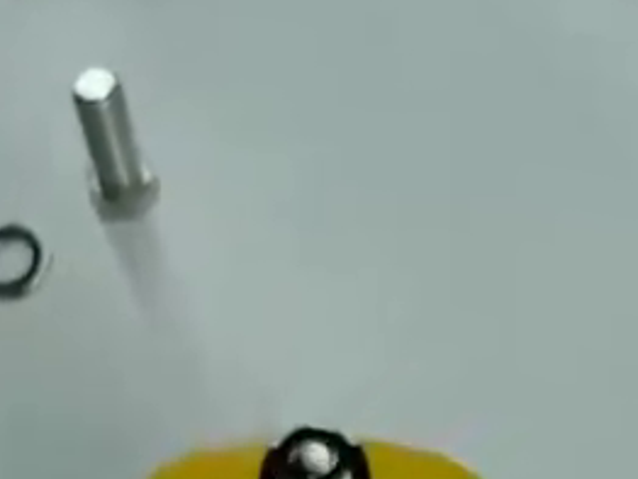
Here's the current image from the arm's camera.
1. Which sits further from the lens, the spot at pixel (x=108, y=30) or the spot at pixel (x=439, y=475)?
a: the spot at pixel (x=108, y=30)
b: the spot at pixel (x=439, y=475)
a
2. Does the camera see the spot at pixel (x=157, y=115) from a shorter distance than the spot at pixel (x=320, y=351)?
a: Yes
b: No
b
3. Could you tell me how far apart the spot at pixel (x=439, y=475) and the spot at pixel (x=546, y=137) really are?
a: 0.404 metres
b: 0.240 metres
b
4. distance from camera to the spot at pixel (x=546, y=137)?
a: 0.277 metres
b: 0.151 metres
a
5. Checking: how far is the spot at pixel (x=157, y=115) from the spot at pixel (x=215, y=44)?
a: 0.064 metres
b: 0.030 metres
a
6. Tell me whether the spot at pixel (x=476, y=424) is closer to the camera than the spot at pixel (x=215, y=44).
a: Yes
b: No
a
7. Tell me how far it is between the spot at pixel (x=476, y=424) and the spot at pixel (x=320, y=351).
a: 0.069 metres
b: 0.035 metres
a
